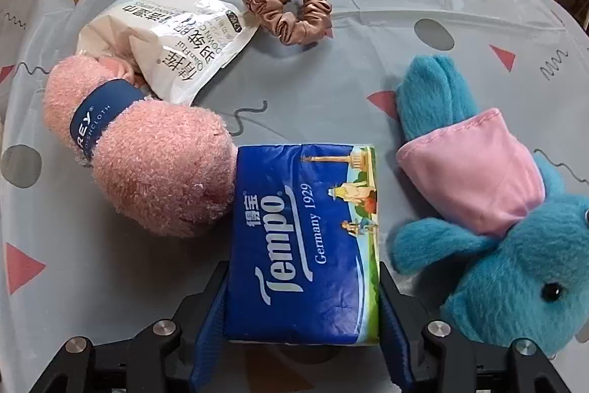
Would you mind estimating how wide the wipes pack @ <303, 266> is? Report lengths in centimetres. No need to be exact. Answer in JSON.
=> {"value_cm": 5}
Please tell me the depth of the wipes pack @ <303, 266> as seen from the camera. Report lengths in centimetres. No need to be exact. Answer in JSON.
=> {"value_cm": 10}
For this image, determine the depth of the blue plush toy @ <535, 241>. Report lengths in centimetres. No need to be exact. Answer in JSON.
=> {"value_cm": 8}
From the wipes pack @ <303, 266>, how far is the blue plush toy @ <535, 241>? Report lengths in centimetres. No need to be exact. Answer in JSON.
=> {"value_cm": 8}
